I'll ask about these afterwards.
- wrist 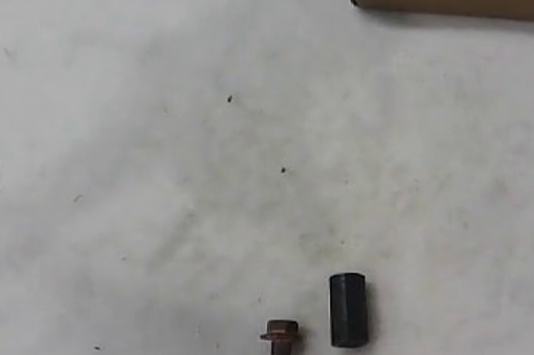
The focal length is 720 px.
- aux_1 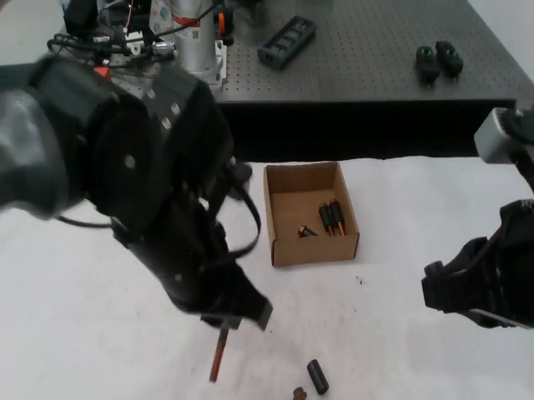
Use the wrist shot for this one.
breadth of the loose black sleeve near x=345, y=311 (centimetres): 1.9
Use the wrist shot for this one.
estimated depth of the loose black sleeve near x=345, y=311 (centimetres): 35.0
